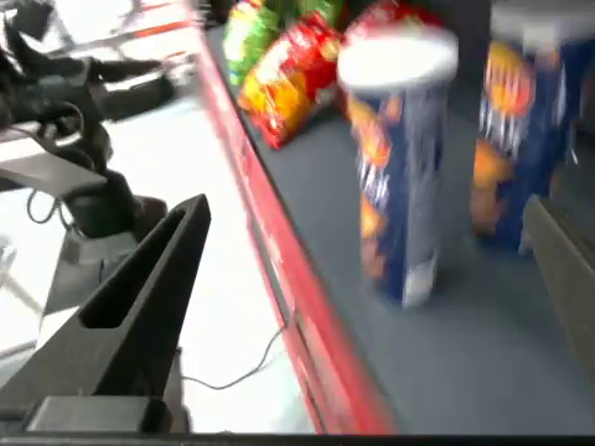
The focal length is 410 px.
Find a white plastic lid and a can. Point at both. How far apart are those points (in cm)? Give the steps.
White plastic lid: at (404, 57), depth ≈ 25.7 cm
Can: at (548, 31), depth ≈ 24.9 cm
Offset across the image ≈ 8.9 cm
Depth offset = 25.7 − 24.9 = 0.8 cm
Distance = √(offset across the image² + depth offset²) = √(8.9² + 0.8²) = 8.9 cm
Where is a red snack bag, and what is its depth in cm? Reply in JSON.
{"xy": [291, 79], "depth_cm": 59.3}
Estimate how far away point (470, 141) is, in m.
0.50
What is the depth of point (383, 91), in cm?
24.9
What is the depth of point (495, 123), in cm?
30.9
